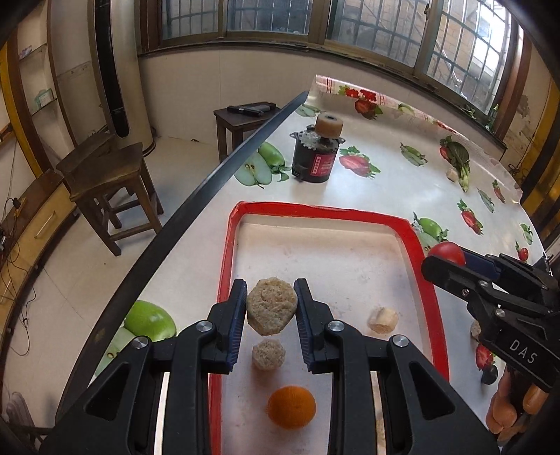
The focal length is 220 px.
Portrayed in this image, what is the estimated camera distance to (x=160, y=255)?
184 mm

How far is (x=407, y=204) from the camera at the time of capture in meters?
0.28

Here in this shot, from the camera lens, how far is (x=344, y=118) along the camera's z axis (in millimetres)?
446

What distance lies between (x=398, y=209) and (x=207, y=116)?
1618mm

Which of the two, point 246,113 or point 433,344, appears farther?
point 246,113

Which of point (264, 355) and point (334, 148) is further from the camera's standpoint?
point (334, 148)

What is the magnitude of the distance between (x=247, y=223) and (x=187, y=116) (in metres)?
1.72

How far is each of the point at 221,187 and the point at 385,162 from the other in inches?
11.88

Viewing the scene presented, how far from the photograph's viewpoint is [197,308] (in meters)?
0.17

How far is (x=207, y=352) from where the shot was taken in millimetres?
67

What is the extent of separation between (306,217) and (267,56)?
1290 millimetres

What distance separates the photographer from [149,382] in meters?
0.05

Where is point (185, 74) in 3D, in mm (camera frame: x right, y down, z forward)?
(-621, -1152, 1212)

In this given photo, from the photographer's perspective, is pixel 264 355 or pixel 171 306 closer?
pixel 264 355

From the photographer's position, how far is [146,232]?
1.09 meters

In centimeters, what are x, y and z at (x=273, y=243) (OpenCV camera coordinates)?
(0.4, 1.3, 21.8)

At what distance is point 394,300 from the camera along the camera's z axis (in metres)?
0.19
